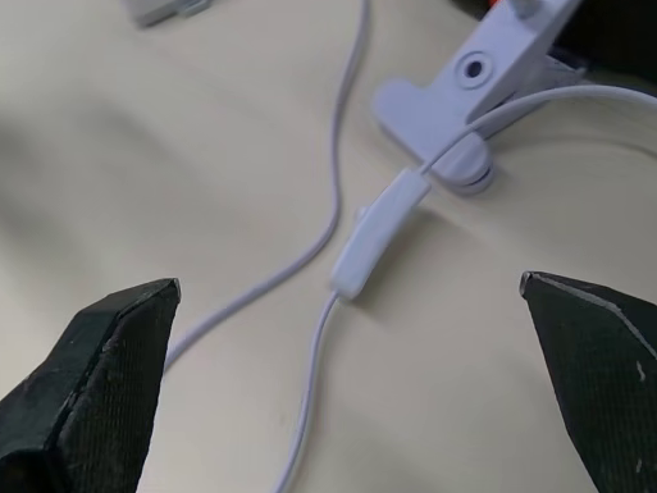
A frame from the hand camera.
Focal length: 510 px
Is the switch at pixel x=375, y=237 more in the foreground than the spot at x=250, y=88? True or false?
true
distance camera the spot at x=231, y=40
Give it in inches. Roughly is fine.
13 inches
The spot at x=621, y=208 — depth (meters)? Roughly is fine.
0.22 meters
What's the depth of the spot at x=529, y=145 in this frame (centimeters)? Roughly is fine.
24 centimeters
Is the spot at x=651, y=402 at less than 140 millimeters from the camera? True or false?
true
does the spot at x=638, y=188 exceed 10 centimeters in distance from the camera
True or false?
true
